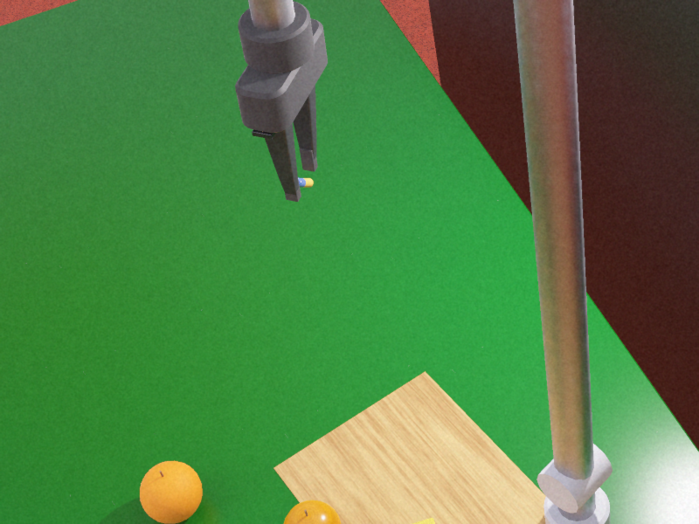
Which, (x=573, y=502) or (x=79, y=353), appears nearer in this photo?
(x=573, y=502)

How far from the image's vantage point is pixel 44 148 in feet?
6.456

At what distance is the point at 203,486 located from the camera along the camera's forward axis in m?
1.422

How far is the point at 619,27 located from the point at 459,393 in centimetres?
58.1

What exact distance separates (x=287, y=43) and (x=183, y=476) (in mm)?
547

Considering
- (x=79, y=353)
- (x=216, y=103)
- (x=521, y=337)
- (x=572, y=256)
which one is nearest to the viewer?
(x=572, y=256)

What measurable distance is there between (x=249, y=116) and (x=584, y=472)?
502 millimetres

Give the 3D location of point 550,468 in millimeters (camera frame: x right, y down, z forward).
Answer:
(212, 218, 1216)

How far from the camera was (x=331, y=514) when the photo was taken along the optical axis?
1300 mm

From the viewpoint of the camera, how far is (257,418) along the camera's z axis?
4.858 ft

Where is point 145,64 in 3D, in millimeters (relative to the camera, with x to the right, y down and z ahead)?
(-371, -359, 2094)

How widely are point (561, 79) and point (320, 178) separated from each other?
3.184 feet

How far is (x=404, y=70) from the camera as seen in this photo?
1944 millimetres

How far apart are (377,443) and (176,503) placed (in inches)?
10.02

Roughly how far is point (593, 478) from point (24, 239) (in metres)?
1.008

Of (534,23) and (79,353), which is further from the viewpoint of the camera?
(79,353)

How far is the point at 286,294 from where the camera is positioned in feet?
5.335

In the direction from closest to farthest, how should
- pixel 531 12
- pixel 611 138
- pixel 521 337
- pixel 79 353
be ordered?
pixel 531 12, pixel 521 337, pixel 79 353, pixel 611 138

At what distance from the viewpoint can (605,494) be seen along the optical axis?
127.9cm

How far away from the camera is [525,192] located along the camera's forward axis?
2.381m

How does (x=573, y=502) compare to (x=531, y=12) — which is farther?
(x=573, y=502)

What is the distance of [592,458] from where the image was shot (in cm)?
119.6

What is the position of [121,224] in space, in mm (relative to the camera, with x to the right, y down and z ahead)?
(-354, -58, 1794)
